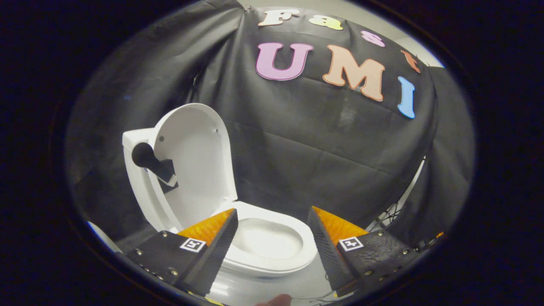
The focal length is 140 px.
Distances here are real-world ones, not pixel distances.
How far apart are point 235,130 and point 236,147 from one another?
0.108 metres

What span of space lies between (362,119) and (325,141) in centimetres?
23.6

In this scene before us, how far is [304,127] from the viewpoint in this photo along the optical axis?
643mm

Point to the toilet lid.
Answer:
(195, 161)

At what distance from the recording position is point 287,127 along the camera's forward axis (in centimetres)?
66.0

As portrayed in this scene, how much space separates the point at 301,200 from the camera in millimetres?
736

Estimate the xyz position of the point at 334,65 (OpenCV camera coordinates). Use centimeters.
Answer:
(30.0, -54.2, 50.1)

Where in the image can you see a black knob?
(146,158)

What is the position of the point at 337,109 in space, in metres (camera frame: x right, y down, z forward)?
(0.297, -0.268, 0.585)

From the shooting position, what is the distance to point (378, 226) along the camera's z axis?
862 millimetres

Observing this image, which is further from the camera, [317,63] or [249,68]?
[249,68]

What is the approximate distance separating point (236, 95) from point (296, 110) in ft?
1.123

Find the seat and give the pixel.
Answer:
(276, 238)

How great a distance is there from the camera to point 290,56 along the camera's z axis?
1.797 ft

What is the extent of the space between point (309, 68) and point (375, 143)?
0.548 meters

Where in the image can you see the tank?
[135,140]

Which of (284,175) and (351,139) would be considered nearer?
(351,139)

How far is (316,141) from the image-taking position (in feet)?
2.119

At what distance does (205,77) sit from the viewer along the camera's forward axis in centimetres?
59.1

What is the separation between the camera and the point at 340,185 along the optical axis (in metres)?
0.663
